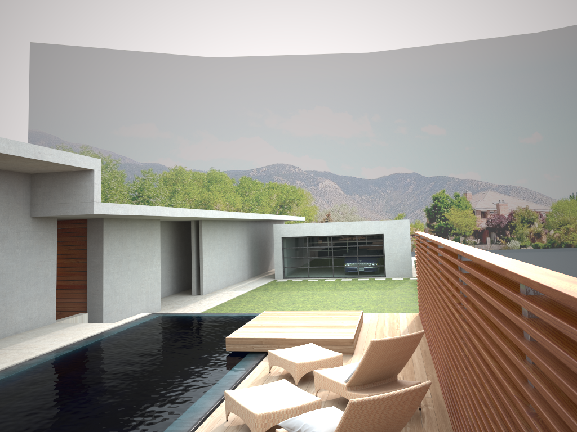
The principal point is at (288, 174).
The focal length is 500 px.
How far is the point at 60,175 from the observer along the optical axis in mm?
10478

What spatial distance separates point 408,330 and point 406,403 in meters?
5.84

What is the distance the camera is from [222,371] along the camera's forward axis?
6847 millimetres

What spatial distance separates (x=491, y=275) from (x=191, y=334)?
7.72 metres

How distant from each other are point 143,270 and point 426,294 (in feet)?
32.3

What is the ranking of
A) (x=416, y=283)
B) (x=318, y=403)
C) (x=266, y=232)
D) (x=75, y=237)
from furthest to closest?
(x=266, y=232) → (x=416, y=283) → (x=75, y=237) → (x=318, y=403)

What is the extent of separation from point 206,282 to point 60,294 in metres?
7.29

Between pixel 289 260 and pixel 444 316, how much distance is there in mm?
20808

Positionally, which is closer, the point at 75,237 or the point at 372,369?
the point at 372,369

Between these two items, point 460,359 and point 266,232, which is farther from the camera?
point 266,232

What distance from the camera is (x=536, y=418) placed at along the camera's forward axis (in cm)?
179

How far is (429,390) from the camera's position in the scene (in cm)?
577

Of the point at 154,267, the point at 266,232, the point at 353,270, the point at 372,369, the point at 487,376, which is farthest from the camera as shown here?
the point at 266,232

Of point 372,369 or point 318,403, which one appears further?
point 372,369

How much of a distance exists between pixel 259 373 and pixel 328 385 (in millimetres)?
1513

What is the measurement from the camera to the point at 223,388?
611 centimetres

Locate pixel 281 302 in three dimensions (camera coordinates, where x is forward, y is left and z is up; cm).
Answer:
(1703, 24, -441)

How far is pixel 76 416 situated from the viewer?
5.37m

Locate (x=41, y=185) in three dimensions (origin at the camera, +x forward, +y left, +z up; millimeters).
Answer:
(10544, 5232, -247)

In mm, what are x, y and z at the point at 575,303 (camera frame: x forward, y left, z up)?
(1269, -732, -330)

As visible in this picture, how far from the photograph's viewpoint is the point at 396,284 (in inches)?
841

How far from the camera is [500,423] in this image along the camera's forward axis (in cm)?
238

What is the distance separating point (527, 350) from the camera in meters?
1.77
